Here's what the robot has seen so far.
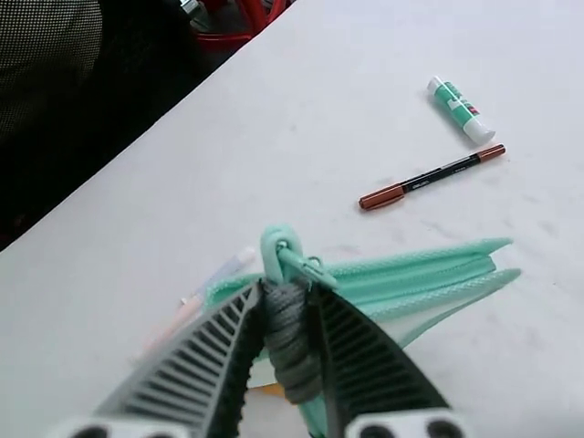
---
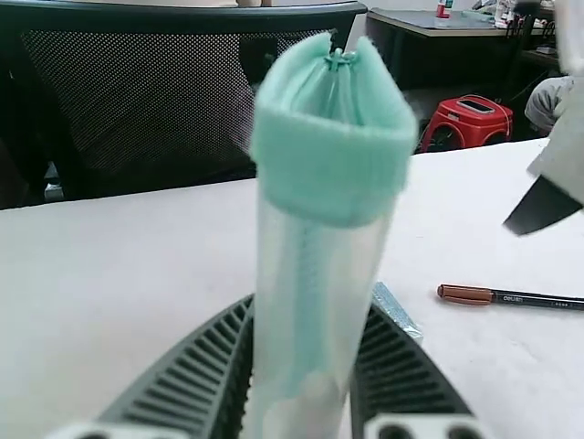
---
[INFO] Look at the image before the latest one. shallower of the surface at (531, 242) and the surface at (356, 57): surface at (531, 242)
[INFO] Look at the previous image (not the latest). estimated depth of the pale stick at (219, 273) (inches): 15.2
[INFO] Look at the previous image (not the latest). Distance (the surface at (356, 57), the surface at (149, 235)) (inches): 11.1
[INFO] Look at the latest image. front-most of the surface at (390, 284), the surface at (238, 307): surface at (238, 307)
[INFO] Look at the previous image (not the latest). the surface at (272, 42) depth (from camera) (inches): 18.4
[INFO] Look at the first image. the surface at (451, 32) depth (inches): 16.4
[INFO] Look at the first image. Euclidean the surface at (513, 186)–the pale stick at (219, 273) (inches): 10.6
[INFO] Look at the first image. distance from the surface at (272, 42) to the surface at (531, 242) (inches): 13.2
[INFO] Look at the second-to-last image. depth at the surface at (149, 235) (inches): 16.5
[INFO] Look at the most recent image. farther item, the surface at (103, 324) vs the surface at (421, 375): surface at (103, 324)
